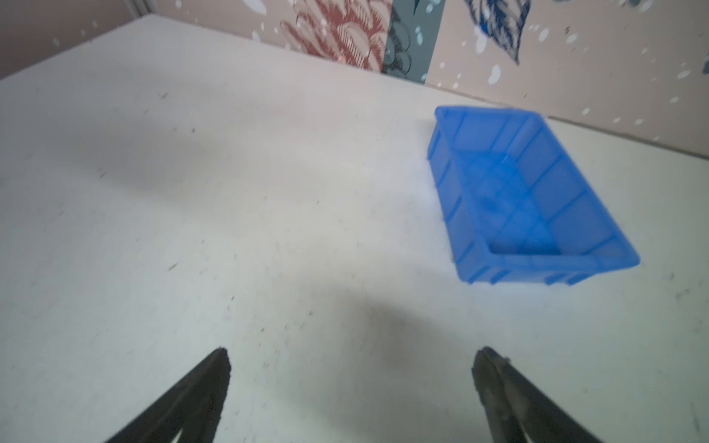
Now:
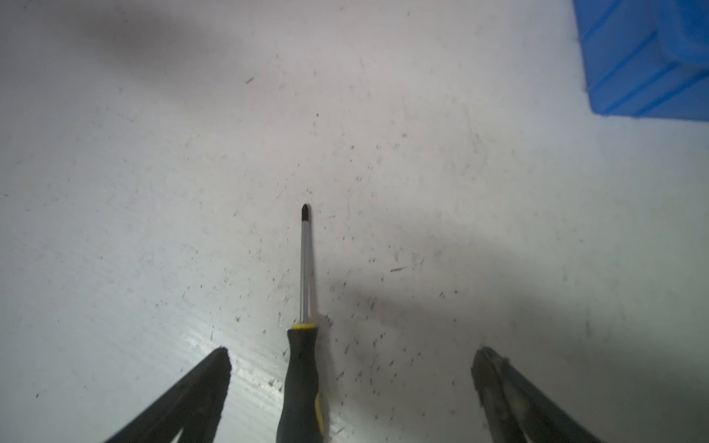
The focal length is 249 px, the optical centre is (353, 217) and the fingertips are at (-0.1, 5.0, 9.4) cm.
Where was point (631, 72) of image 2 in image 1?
[471, 261]
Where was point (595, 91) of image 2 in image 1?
[458, 263]
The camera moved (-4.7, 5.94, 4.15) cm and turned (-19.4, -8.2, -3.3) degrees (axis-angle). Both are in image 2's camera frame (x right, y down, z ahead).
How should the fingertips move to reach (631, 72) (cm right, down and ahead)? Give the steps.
In image 1: (471, 261)
Lens distortion: small
Corrected for the turn = (471, 261) rotated by (19.4, 8.2, 3.3) degrees = (517, 184)
Disparity in x = 517 - 631 = -114 px
Pixels from centre = 517 - 353 = 164 px
Depth = (focal length · move right - pixels from centre · move ahead) / disparity = (249 · (-4.7) - 164 · 4.15) / (-114) = (-1170.3 - 680.6) / (-114) = -1850.9 / (-114) = 16.2 cm
Right of the camera ≈ 18.2 cm
Down from the camera ≈ -8.9 cm
From the fingertips = (right, down, depth) - fingertips = (18.2, -8.9, 16.2) - (-0.1, 5.0, 9.4) = (18.3, -13.9, 6.8) cm
Between the fingers? no
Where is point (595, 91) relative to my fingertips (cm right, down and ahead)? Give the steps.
In image 1: (458, 263)
Lens distortion: small, but non-square pixels can throw off triangulation
Depth by eye ≈ 19.1 cm
Right of the camera ≈ 18.6 cm
Down from the camera ≈ -9.1 cm
From the fingertips = (right, down, depth) - fingertips = (18.6, -9.1, 19.1) - (-0.1, 5.0, 9.4) = (18.7, -14.1, 9.7) cm
Between the fingers? no
